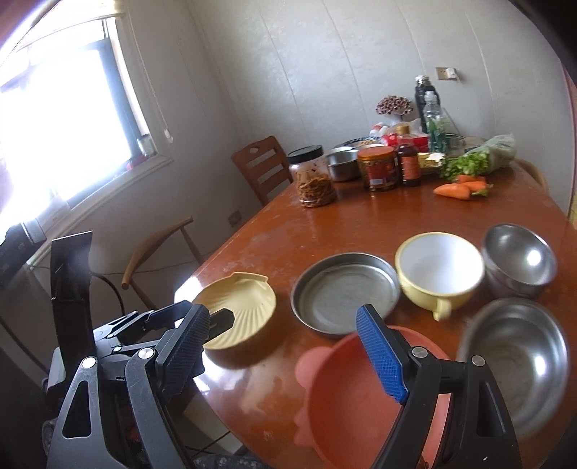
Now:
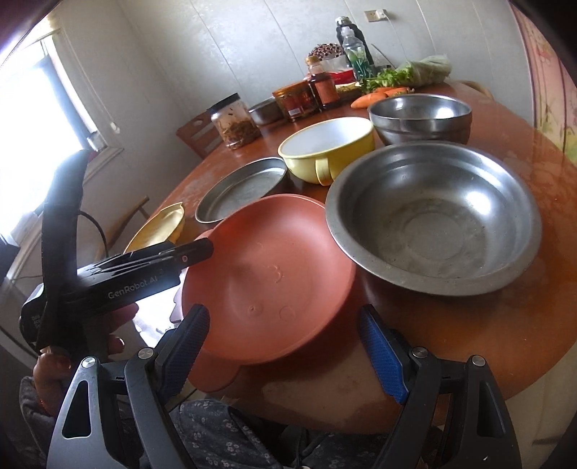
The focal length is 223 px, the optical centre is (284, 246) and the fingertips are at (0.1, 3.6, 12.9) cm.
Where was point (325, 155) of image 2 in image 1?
[449, 298]
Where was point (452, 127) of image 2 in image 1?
[542, 290]
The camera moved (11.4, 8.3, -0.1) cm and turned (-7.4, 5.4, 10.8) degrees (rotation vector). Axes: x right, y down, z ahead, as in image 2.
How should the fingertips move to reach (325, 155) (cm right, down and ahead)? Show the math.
Same point in image 1: (449, 298)
Lens distortion: too large to triangulate
Depth ≈ 19.2 cm
Right of the camera ≈ 3.8 cm
Down from the camera ≈ -8.5 cm
From the fingertips = (right, down, depth) - fingertips = (3.8, -8.5, 19.2) - (0.1, 3.6, 12.9) = (3.7, -12.1, 6.3) cm
Is that point where the fingertips would close? no
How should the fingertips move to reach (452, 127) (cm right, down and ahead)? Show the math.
Same point in image 1: (542, 290)
Lens distortion: too large to triangulate
Depth ≈ 13.1 cm
Right of the camera ≈ 14.7 cm
Down from the camera ≈ -10.4 cm
From the fingertips = (right, down, depth) - fingertips = (14.7, -10.4, 13.1) - (0.1, 3.6, 12.9) = (14.6, -14.0, 0.2) cm
Is that point where the fingertips would close? no
